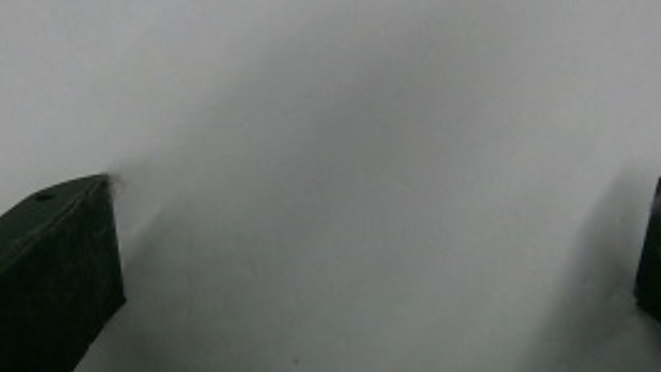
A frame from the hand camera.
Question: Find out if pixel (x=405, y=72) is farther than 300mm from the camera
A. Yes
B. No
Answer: B

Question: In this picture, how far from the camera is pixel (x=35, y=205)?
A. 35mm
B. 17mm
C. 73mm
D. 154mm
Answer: C

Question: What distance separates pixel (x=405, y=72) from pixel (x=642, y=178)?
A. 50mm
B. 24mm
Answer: A

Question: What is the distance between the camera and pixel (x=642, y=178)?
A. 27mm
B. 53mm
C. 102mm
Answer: C

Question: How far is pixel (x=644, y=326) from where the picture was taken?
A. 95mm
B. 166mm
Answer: A

